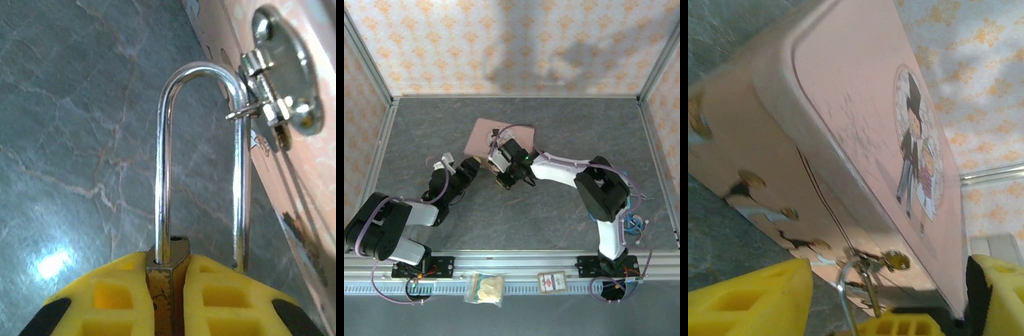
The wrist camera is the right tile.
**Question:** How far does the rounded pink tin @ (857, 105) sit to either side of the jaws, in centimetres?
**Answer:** 1.6 cm left, more or less.

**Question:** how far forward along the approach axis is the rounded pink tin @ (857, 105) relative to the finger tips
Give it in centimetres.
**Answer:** 5.5 cm ahead.

